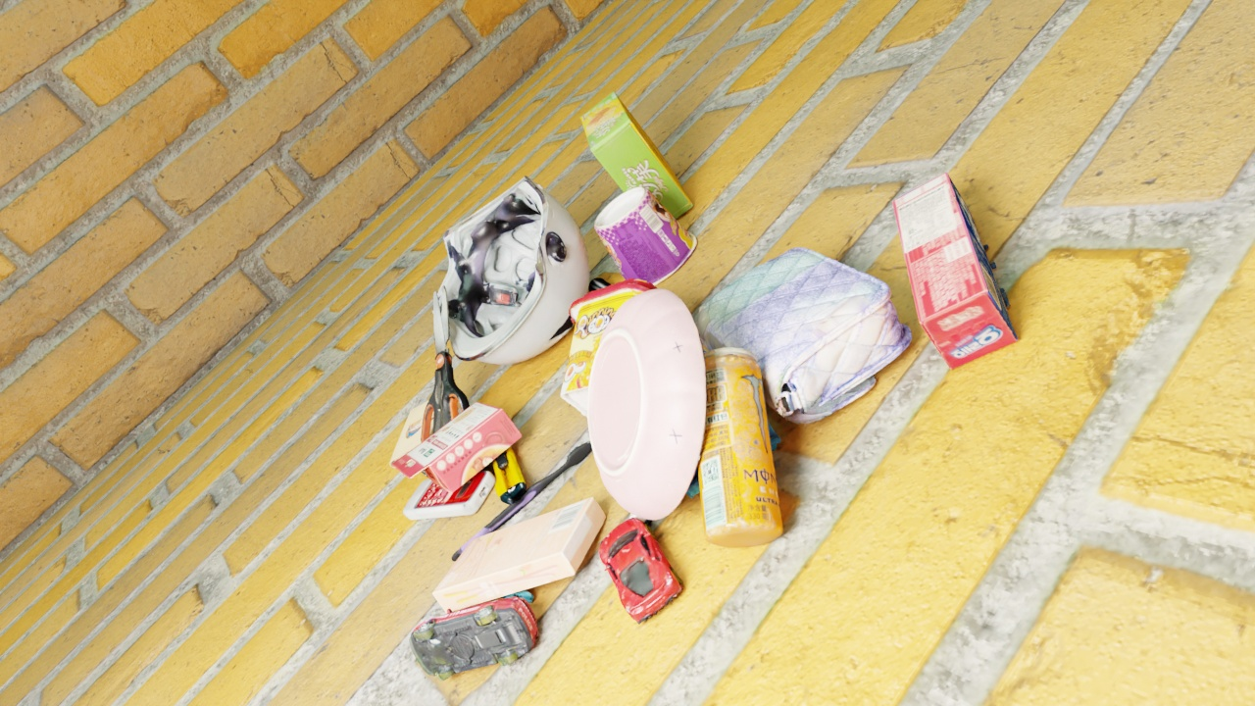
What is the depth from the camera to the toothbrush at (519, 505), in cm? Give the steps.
Edges: (452, 556), (591, 444)
Real size across the view ≈ 18.4 cm
Size in the image = √((591 − 452)² + (556 − 444)²) = 179 px
Focal length ≈ 900 px
Distance from the camera = focal length × real size ÷ size in the image = 900 × 18.4 ÷ 179 = 92.5 cm
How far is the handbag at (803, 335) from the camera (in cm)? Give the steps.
Edges: (748, 271), (870, 389)
Real size across the view ≈ 14.9 cm
Size in the image = √((870 − 748)² + (389 − 271)²) = 170 px
Distance from the camera = focal length × real size ÷ size in the image = 900 × 14.9 ÷ 170 = 78.9 cm
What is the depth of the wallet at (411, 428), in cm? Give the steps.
Edges: (422, 403), (400, 457)
Real size across the view ≈ 8.1 cm
Size in the image = √((422 − 400)² + (457 − 403)²) = 58 px
Distance from the camera = focal length × real size ÷ size in the image = 900 × 8.1 ÷ 58 = 125.7 cm
